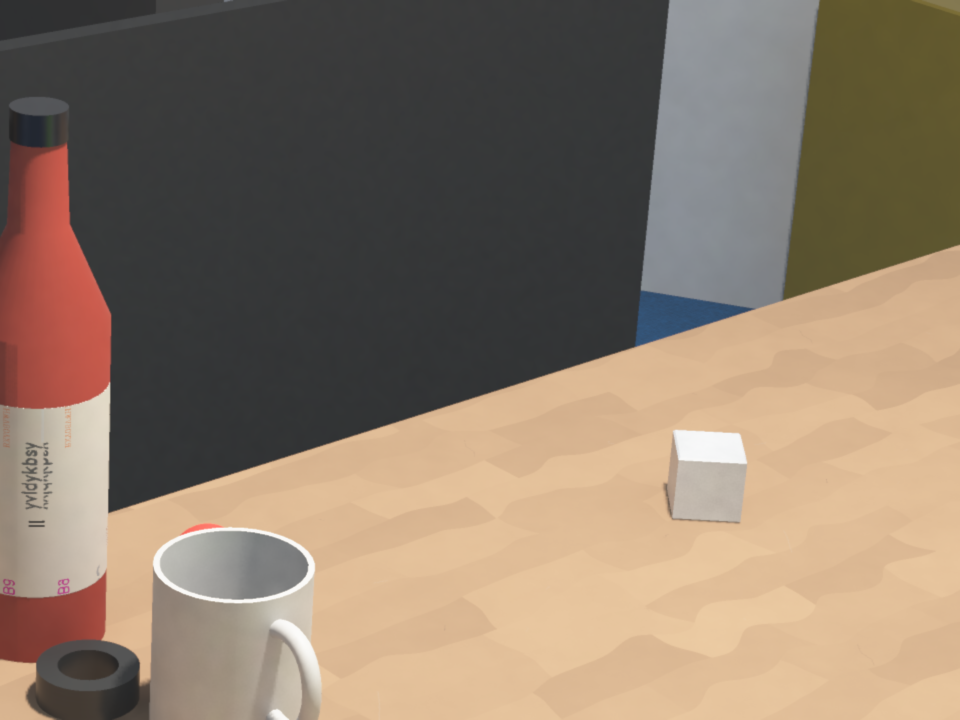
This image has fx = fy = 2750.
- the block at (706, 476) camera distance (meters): 1.68
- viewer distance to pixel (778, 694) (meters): 1.50
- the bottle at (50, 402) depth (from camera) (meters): 1.42
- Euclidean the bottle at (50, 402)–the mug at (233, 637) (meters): 0.16
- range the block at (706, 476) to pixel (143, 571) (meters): 0.35
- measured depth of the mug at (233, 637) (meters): 1.37
